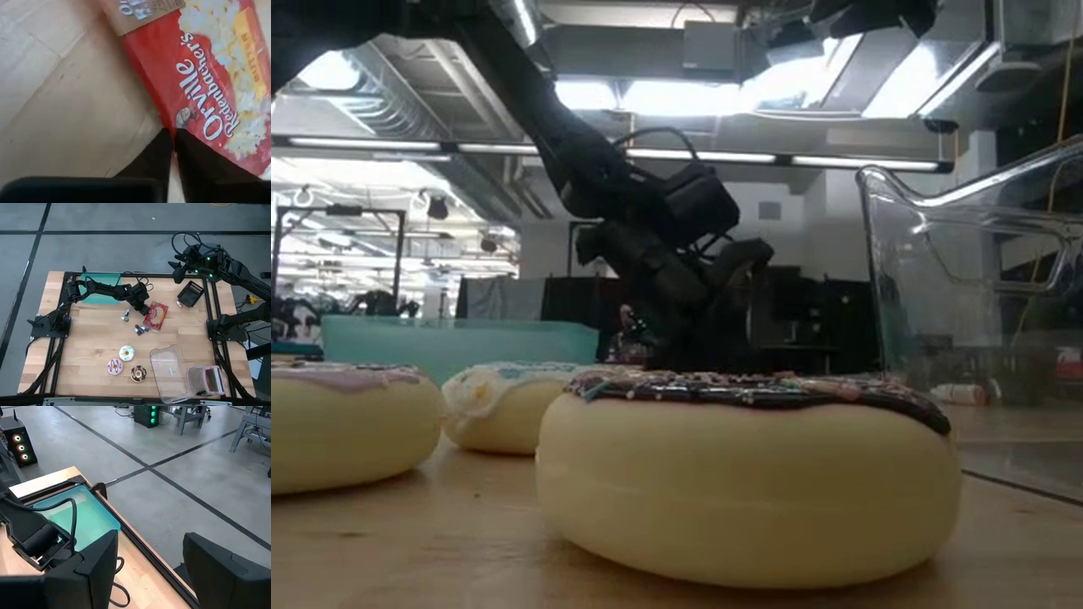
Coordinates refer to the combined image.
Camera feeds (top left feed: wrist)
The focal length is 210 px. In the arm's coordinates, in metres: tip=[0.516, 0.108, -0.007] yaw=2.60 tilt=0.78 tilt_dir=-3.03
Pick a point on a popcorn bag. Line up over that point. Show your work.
Popcorn bag: pixel (218, 74)
Spot straight below the gripper: (172, 137)
Gap right in the image ≈ 0.019 m
Gap up in the image ≈ 0.034 m
Image right, in the arm's axes = (cos(yaw), sin(yaw)) = (cos(2.60), sin(2.60)) = (-0.857, 0.516)
Image up, in the arm's axes = (-sin(yaw), cos(yaw)) = (-0.516, -0.857)
Move = gap right * image right + gap up * image up = 0.019 * (-0.857, 0.516) + 0.034 * (-0.516, -0.857) = (-0.034, -0.019) m
New position = tip + move = (0.516, 0.108) + (-0.034, -0.019) = (0.482, 0.089) m
Distance to move = sqrt((-0.034)^2 + (-0.019)^2) = 0.039 m
Lined up already (within 0.02 m)? 0.039 >= 0.02, so no
